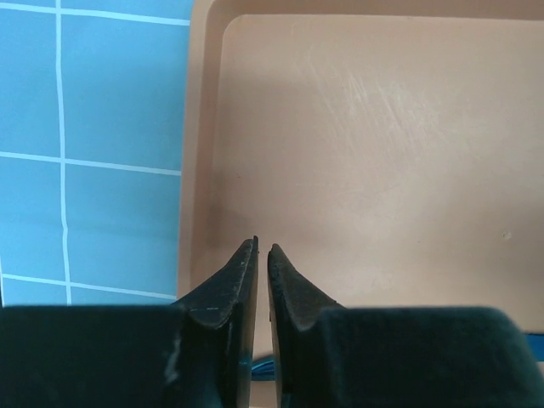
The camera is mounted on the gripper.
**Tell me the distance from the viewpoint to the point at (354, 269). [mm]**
185 millimetres

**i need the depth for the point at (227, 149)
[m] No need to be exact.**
0.18 metres

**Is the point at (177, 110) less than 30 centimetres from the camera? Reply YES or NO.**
YES

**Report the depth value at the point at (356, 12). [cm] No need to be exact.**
16 centimetres

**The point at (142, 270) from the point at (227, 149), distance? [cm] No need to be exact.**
10 centimetres

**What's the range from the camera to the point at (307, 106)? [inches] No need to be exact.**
7 inches

